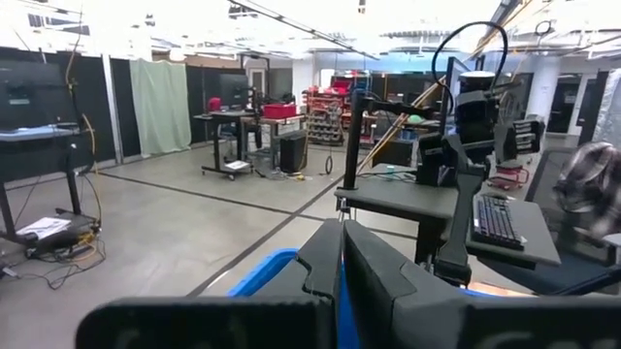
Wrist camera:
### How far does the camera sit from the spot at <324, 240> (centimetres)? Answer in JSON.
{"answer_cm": 8}

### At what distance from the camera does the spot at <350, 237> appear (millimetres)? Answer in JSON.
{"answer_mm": 89}

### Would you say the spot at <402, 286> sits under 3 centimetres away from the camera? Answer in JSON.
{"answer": false}

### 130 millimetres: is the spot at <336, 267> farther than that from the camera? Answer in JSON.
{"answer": false}

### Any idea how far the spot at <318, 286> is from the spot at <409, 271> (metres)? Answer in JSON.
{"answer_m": 0.02}

